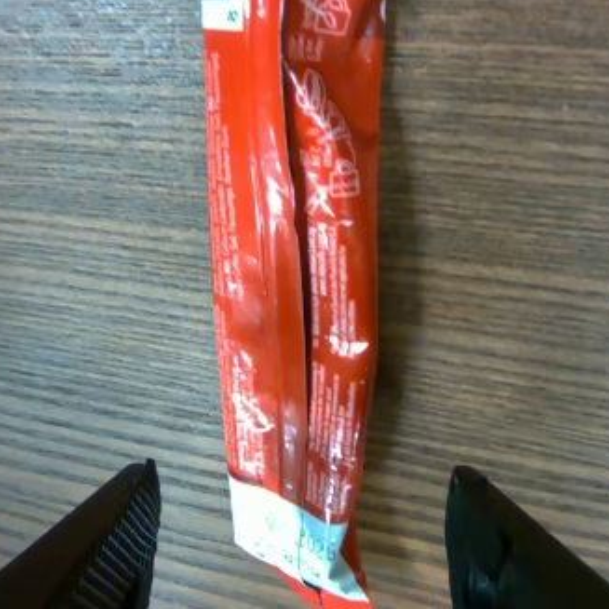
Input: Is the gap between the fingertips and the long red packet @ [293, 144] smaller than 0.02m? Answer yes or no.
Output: no
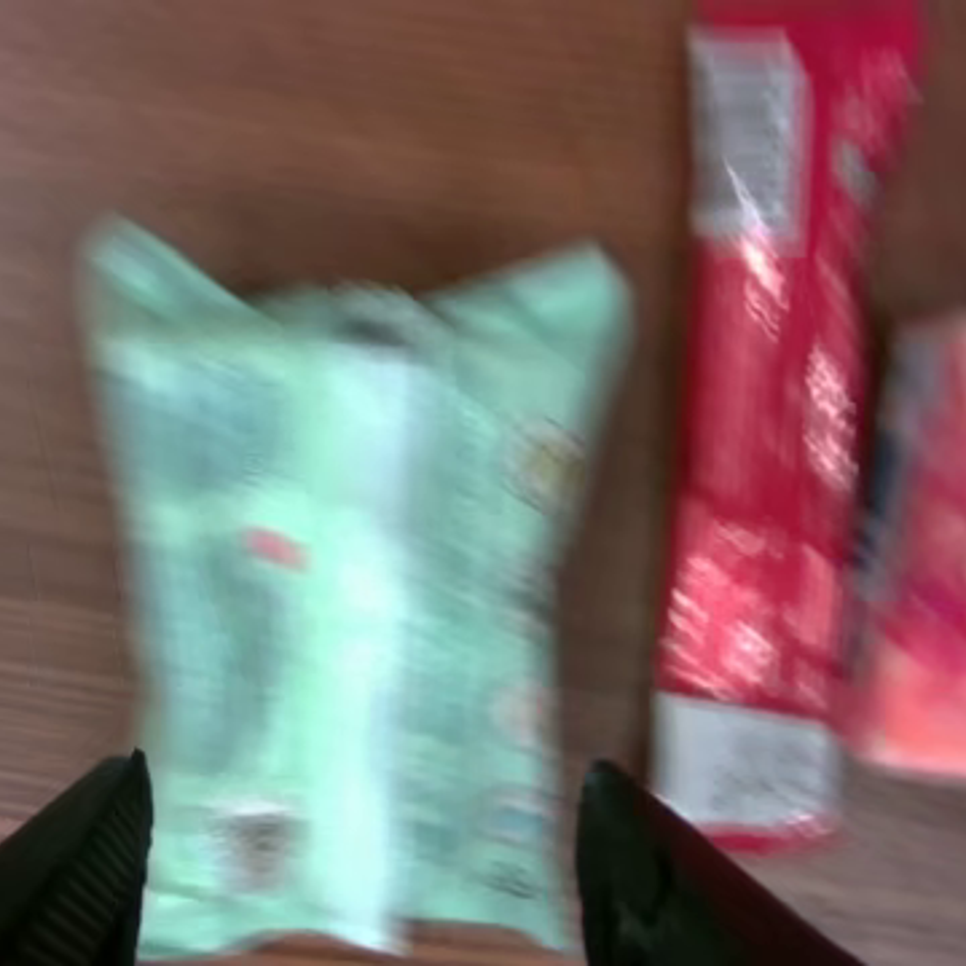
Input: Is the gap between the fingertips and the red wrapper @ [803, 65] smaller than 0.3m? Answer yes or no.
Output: yes
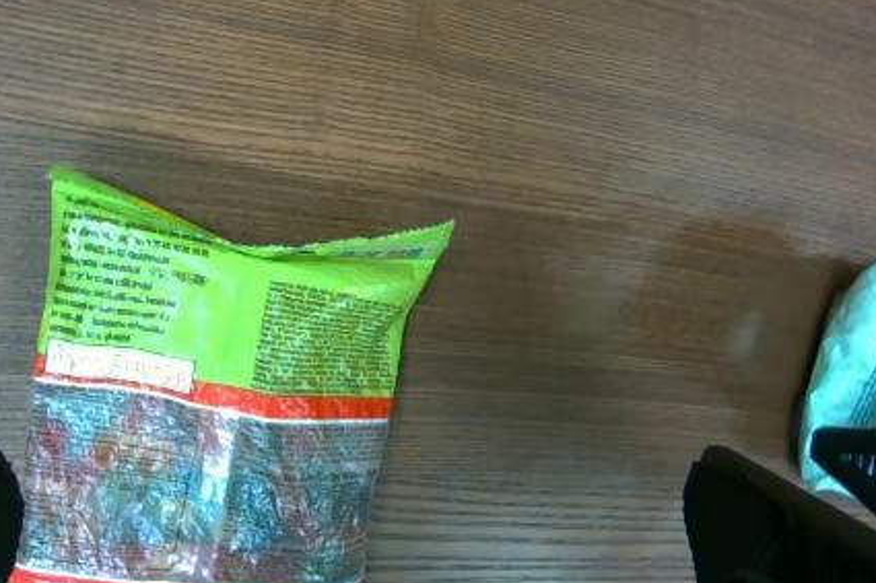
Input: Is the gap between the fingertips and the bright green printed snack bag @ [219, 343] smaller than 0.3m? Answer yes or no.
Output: yes
